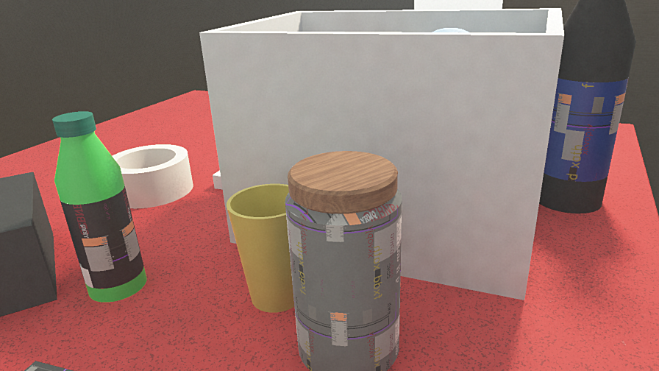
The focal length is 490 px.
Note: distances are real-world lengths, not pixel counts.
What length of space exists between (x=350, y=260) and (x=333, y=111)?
0.541ft

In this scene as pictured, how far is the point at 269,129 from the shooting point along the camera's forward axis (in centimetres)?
45.2

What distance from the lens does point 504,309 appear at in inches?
16.11

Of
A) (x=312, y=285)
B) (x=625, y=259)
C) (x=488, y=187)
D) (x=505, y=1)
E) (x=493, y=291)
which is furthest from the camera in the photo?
(x=505, y=1)

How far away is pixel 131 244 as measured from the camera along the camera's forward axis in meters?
0.44

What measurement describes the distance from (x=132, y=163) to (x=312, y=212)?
464 mm

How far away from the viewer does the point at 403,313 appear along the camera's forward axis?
411 mm

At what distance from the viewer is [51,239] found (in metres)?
0.53

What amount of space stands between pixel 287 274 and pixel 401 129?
15.2 centimetres

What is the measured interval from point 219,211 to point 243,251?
215mm

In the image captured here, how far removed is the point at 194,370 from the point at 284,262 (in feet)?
0.34

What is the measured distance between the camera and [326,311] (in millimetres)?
315

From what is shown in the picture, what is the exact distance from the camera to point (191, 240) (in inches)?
21.17

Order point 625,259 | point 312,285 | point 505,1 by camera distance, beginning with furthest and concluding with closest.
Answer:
point 505,1, point 625,259, point 312,285

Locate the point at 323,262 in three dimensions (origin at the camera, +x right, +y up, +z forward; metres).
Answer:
(-0.004, -0.047, 0.299)

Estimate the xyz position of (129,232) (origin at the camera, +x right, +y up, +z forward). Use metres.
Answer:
(-0.180, -0.042, 0.437)

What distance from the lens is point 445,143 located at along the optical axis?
0.39 m

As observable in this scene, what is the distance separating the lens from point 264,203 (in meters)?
0.43

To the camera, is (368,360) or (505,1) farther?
(505,1)

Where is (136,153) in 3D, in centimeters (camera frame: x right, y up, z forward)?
(-26.8, 4.4, 67.4)

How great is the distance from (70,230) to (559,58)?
41.1 centimetres
